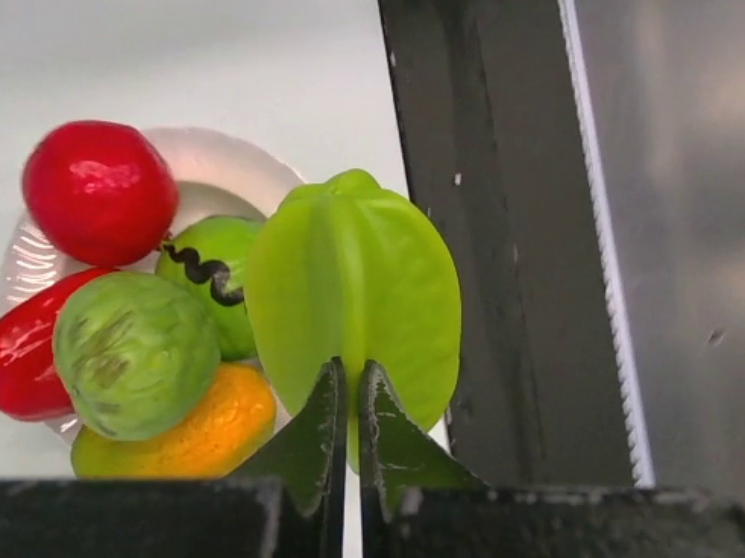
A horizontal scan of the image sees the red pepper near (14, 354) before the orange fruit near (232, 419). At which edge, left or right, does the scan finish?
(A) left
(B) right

B

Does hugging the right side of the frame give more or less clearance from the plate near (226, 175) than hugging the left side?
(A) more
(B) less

A

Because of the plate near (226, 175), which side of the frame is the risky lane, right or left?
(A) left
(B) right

A

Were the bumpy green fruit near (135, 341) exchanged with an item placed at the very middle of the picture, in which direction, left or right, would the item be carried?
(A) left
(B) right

A

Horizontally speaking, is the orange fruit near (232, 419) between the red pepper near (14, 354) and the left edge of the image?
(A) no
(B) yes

A

